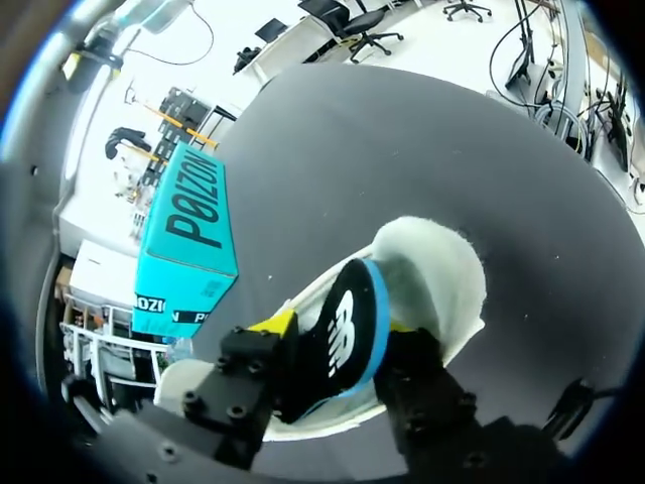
The distance from the camera to the spot at pixel [502, 242] comes out to 0.123 m.
Looking through the camera, the spot at pixel [150, 230] is about 0.226 m away.
The actual distance between the spot at pixel [360, 191] and the spot at pixel [241, 287] is close to 0.225 m.
The 3D distance between the spot at pixel [280, 259] and the spot at pixel [234, 359] comes to 0.199 m.
Judging by eye, the spot at pixel [280, 259] is 0.265 m from the camera.
